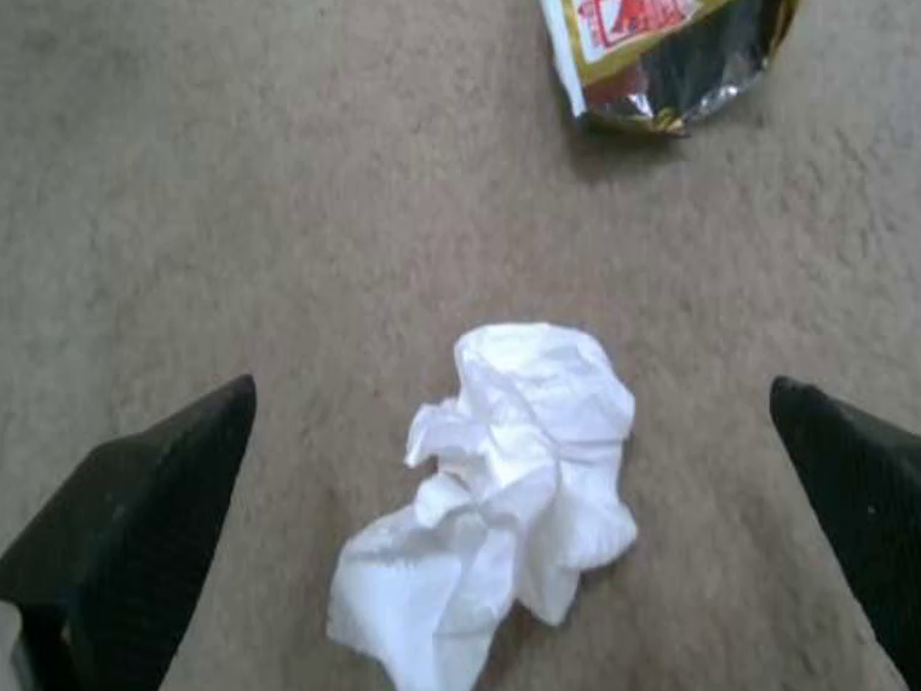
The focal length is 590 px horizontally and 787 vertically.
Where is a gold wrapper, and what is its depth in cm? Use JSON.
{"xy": [666, 33], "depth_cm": 17.8}
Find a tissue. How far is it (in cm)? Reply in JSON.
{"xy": [499, 493], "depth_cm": 13.5}
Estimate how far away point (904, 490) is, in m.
0.087
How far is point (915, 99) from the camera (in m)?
0.202
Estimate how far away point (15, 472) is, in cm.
15.2
